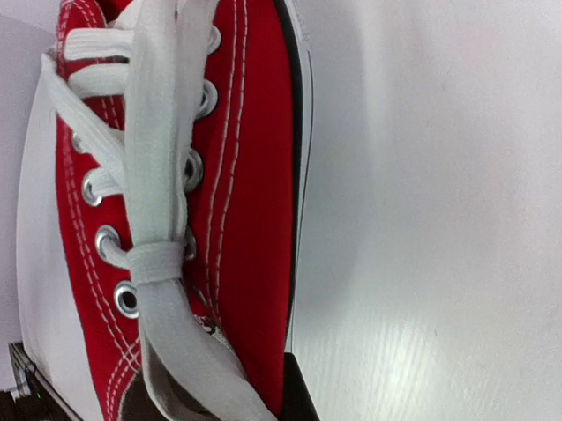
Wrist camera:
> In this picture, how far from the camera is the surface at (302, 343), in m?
0.193 meters.
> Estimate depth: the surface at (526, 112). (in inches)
5.4 inches.
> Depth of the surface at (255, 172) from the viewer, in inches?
3.0 inches.
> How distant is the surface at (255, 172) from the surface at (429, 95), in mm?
146 millimeters.
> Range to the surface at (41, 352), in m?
0.416 meters.
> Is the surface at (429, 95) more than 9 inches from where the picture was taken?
No.
